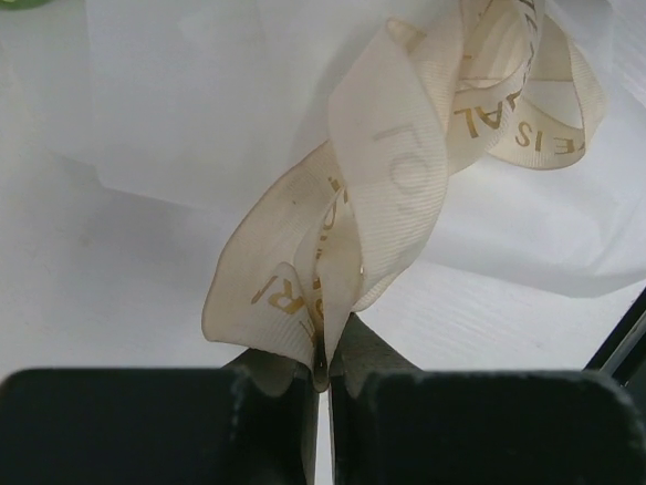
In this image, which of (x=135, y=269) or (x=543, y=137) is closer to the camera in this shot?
(x=543, y=137)

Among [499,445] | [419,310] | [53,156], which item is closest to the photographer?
[499,445]

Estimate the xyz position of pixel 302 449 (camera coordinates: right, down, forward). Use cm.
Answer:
(-0.3, 2.8, 5.8)

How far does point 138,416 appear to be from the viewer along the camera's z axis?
3.2 cm

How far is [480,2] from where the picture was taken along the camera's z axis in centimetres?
13.3

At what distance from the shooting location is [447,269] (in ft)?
0.791

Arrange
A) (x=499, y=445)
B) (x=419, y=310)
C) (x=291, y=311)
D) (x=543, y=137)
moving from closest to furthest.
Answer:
(x=499, y=445), (x=291, y=311), (x=543, y=137), (x=419, y=310)

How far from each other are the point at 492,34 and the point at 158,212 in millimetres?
157

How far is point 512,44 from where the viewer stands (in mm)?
136

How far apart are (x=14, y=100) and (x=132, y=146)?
48mm

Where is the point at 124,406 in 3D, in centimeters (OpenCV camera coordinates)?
(-1.5, 1.2, 3.2)

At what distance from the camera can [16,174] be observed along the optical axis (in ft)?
0.620

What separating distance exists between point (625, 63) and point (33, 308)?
322 millimetres

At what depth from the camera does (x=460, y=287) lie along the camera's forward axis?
0.812 ft

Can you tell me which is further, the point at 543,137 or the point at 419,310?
the point at 419,310

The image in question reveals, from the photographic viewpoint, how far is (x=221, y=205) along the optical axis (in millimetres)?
209

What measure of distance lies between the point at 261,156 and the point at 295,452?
0.157m

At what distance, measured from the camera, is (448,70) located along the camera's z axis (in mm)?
124

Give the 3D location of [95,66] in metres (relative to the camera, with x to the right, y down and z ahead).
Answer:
(-0.095, -0.073, 0.181)

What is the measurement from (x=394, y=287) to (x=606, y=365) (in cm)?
17.3

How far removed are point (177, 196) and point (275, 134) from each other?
0.055 metres

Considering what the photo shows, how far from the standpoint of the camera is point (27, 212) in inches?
7.68

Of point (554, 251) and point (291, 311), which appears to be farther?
point (554, 251)
